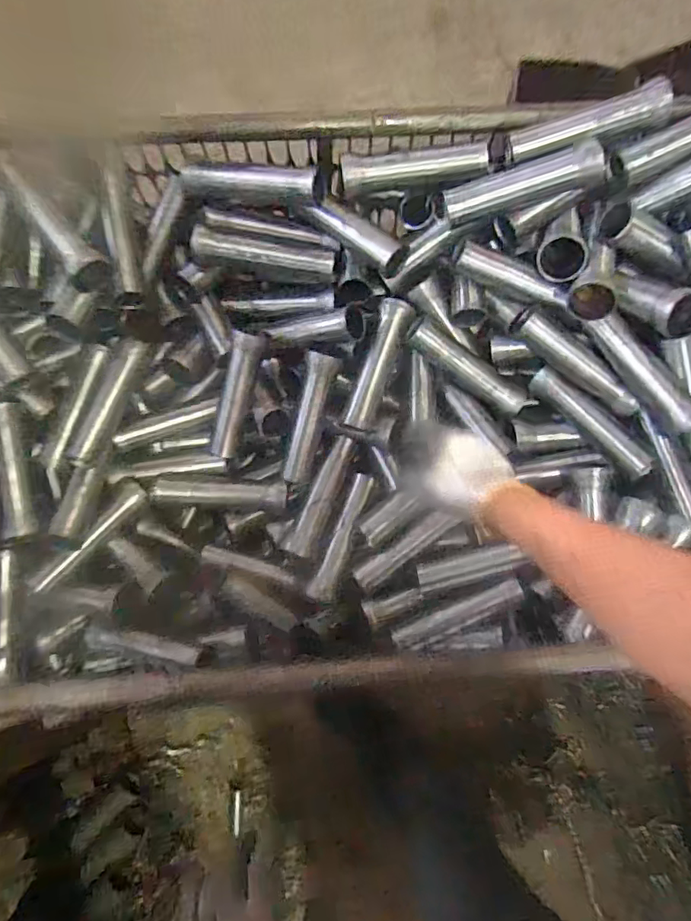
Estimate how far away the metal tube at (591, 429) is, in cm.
78.2
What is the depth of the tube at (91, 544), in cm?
81.8
